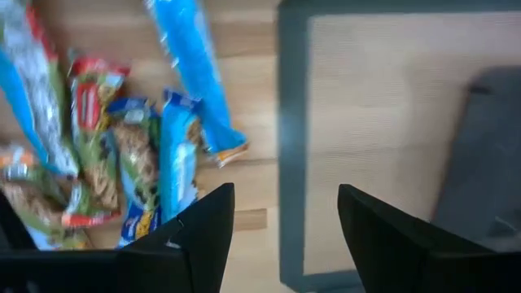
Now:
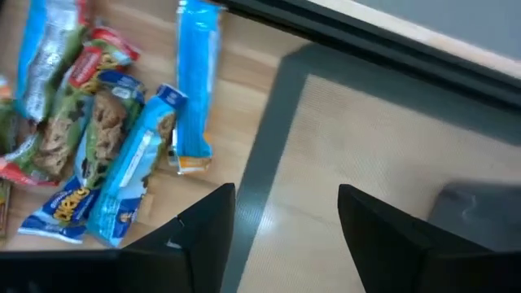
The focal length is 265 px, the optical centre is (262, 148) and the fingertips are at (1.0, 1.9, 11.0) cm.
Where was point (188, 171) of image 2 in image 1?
[228, 160]
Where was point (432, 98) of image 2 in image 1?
out of view
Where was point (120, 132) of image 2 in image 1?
[152, 152]
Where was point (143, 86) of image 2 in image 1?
[150, 100]
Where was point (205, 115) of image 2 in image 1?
[225, 106]
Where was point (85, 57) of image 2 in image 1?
[83, 98]
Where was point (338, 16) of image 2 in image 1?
out of view
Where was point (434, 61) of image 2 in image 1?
out of view
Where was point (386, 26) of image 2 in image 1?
out of view
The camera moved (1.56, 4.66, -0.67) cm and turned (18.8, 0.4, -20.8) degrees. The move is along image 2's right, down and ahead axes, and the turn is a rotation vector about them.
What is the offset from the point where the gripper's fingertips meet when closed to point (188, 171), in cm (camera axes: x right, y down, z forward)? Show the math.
Match in image 1: (228, 160)
Lens distortion: small
Corrected for the turn = (228, 160) rotated by (-18.8, -0.4, 20.8) degrees = (205, 235)
Parallax in y = 235 - 171 = 64 px
Pixels from centre = 235 - 148 = 87 px
Depth = (focal length * move down - pixels from centre * move ahead) / parallax = (265 * 4.66 - 87 * (-0.67)) / 64 = (1234.9 - (-58.29)) / 64 = 1293.19 / 64 = 20.2 cm
Right of the camera = (x - centre x) * depth / focal length = (188 - 262) * 20.2 / 265 = -5.6 cm
Down from the camera = (y - centre y) * depth / focal length = (171 - 148) * 20.2 / 265 = 1.8 cm
Offset = (right, down, depth) - fingertips = (-5.6, 1.8, 20.2) - (1.0, 1.9, 11.0) = (-6.6, -0.1, 9.2) cm
Would closing now pinch that exact spot? no
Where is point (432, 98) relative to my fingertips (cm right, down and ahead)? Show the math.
Match in image 1: out of view, so can't triangulate
Depth by eye ~ 22.0 cm
Right of the camera ~ 14.3 cm
Down from the camera ~ -4.3 cm
Offset = (right, down, depth) - fingertips = (14.3, -4.3, 22.0) - (1.0, 1.9, 11.0) = (13.3, -6.2, 11.0) cm
Would closing now pinch that exact spot? no
